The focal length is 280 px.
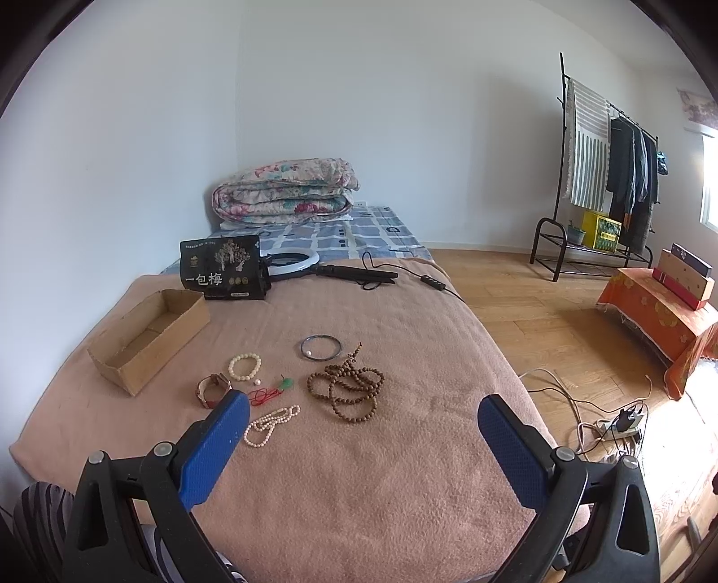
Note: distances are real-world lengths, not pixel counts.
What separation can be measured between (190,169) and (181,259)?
2.423 feet

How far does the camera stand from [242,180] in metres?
1.14

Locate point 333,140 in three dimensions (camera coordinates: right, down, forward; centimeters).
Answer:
(-17.7, -109.2, 150.5)

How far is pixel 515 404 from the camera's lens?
352 mm

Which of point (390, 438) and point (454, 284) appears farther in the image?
point (454, 284)

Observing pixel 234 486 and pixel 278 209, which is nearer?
pixel 234 486

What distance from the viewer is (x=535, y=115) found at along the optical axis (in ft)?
4.50

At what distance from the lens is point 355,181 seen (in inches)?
49.37

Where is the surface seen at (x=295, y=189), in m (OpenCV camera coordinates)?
(-0.323, -0.603, 1.233)

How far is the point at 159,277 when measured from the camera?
0.73m

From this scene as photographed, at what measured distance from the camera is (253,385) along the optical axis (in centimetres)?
38.9

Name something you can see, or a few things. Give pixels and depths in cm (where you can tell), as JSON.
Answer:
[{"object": "pearl strand", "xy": [269, 424]}, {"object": "ring light", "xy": [292, 263]}, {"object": "white bead bracelet", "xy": [245, 366]}, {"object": "brown bead necklace", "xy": [348, 388]}, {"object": "clothes rack", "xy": [601, 180]}, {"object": "folded floral quilt", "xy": [287, 191], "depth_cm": 123.3}]

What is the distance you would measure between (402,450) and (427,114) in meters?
1.90

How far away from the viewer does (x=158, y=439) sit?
0.915ft

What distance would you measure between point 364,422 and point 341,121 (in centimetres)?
174.8

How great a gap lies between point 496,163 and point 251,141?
66.71 inches

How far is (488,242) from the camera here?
1928 millimetres

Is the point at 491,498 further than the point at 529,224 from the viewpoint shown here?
No
